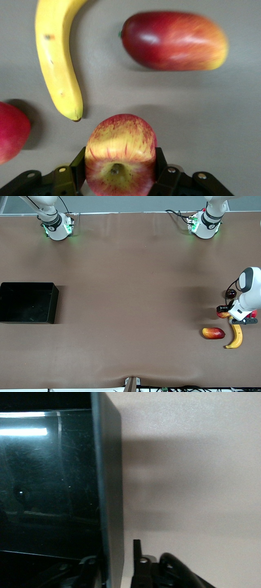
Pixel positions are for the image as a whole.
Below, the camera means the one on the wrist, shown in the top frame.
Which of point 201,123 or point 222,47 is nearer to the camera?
point 222,47

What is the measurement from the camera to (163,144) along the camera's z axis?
0.240m

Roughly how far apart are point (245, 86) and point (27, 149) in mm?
339

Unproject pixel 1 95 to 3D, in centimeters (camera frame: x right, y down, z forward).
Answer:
(-18.8, -0.6, 22.6)

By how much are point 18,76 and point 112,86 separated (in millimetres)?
134

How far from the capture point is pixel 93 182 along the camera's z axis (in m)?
0.128

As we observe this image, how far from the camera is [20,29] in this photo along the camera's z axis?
210 mm

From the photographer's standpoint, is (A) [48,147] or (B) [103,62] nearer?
(B) [103,62]

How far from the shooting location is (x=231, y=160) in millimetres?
245

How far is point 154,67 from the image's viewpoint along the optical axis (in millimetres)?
180

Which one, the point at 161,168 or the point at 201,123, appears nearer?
the point at 161,168

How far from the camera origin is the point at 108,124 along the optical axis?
14.4 centimetres

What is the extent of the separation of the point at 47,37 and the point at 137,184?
177 millimetres

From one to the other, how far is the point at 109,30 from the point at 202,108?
0.553 ft

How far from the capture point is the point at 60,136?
0.239 metres

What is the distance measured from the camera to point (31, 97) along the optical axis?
8.95 inches

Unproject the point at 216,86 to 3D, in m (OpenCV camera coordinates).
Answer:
(0.120, -0.018, 0.222)

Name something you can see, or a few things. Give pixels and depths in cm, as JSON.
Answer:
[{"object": "apple", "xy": [120, 140], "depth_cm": 12.5}]
